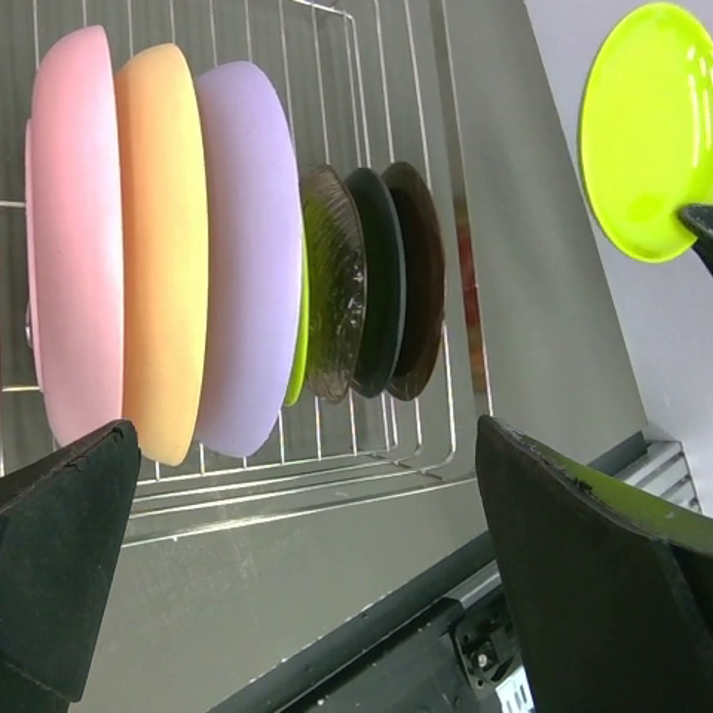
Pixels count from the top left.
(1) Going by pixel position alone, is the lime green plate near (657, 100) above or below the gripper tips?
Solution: Above.
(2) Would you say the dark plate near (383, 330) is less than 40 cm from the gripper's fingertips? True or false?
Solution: True.
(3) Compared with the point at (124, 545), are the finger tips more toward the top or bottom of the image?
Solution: Top.
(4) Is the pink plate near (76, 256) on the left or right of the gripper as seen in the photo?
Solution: Left.
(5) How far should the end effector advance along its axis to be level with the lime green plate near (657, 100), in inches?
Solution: 10.8 in.
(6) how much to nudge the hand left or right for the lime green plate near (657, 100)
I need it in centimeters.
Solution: Right by 21.9 cm.
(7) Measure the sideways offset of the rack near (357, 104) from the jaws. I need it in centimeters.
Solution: Right by 4.5 cm.
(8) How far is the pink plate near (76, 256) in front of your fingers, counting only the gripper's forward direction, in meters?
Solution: 0.066 m.
